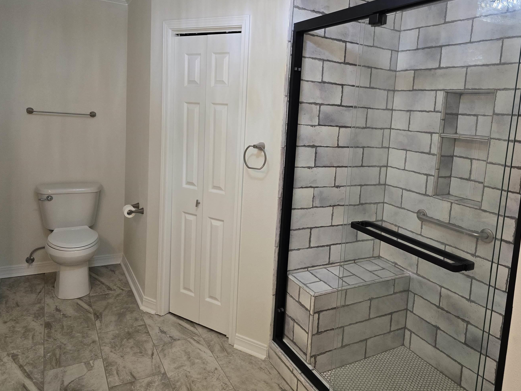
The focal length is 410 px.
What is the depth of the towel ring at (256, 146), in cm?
245.8
